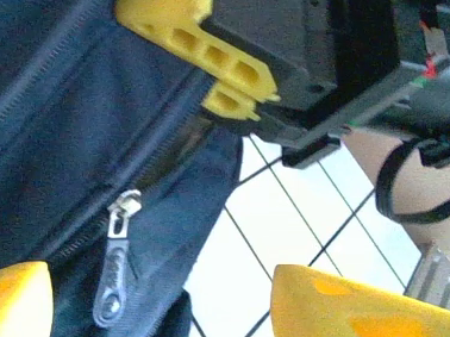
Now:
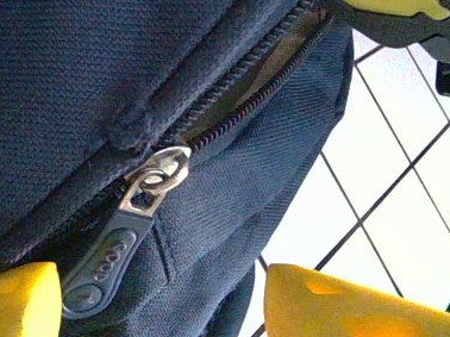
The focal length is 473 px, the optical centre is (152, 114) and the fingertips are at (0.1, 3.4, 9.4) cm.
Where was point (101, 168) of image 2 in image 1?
[94, 198]
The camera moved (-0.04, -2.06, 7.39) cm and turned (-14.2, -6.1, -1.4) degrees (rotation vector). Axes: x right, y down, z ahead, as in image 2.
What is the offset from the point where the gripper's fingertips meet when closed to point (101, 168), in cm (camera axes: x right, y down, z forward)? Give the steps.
In image 1: (94, 198)
Lens distortion: small
Without the rotation = (94, 198) rotated by (14.2, 6.1, 1.4) degrees = (145, 79)
Disparity in y = 79 - 168 = -89 px
Pixels from centre = 79 - 114 = -35 px
Depth = (focal length × move down - pixels from centre × move ahead) / disparity = (473 × (-2.06) - (-35) × 7.39) / (-89) = (-974.38 - (-258.65)) / (-89) = -715.73 / (-89) = 8.0 cm
Right of the camera = (x - centre x) × depth / focal length = (101 - 152) × 8.0 / 473 = -0.9 cm
Down from the camera = (y - centre y) × depth / focal length = (168 - 114) × 8.0 / 473 = 0.9 cm
From the fingertips = (right, down, depth) - fingertips = (-0.9, 0.9, 8.0) - (0.1, 3.4, 9.4) = (-1.0, -2.5, -1.4) cm
Between the fingers? no
